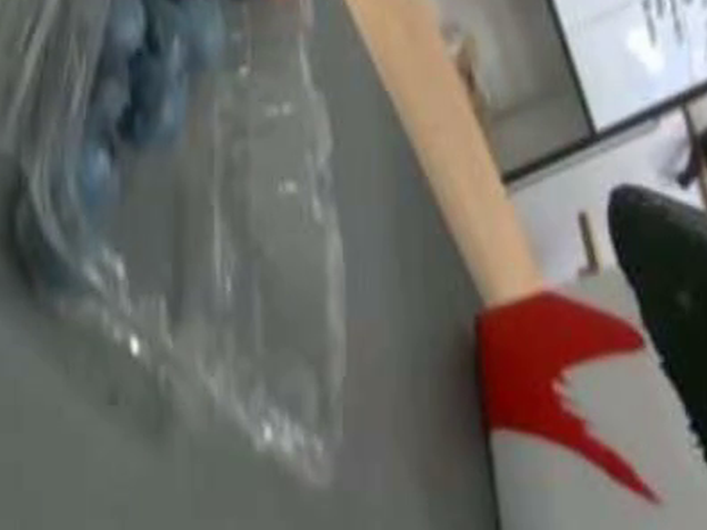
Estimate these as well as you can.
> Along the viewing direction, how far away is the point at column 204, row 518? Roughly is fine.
It's about 24 centimetres away.
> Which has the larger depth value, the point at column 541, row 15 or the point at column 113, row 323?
The point at column 541, row 15 is more distant.
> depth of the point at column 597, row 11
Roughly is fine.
Roughly 304 centimetres.
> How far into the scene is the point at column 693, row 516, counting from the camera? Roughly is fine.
Depth: 48 centimetres.
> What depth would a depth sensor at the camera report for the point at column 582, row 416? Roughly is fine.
Its depth is about 53 centimetres.
